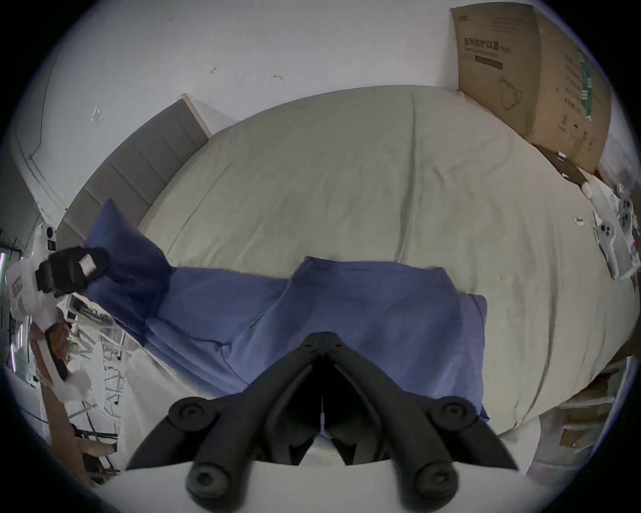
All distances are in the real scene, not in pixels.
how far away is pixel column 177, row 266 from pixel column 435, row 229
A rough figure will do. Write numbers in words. forty-five centimetres
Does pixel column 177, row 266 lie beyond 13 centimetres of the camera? yep
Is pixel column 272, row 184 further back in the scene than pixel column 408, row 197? yep
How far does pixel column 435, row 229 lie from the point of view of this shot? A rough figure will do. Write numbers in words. twenty-one centimetres
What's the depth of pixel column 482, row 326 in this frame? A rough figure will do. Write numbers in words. twelve centimetres
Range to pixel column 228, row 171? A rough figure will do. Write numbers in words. forty-six centimetres
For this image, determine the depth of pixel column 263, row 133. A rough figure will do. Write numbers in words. fifty-six centimetres
